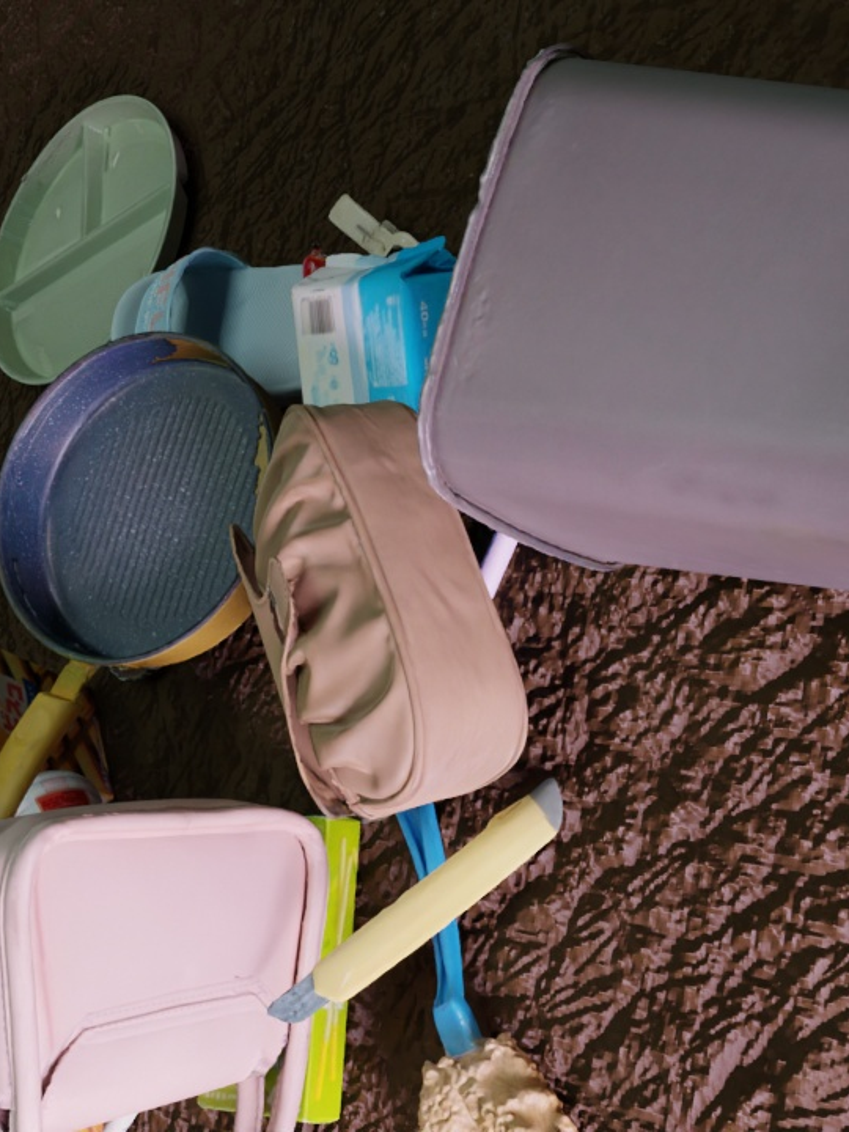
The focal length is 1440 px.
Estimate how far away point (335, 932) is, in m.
0.768
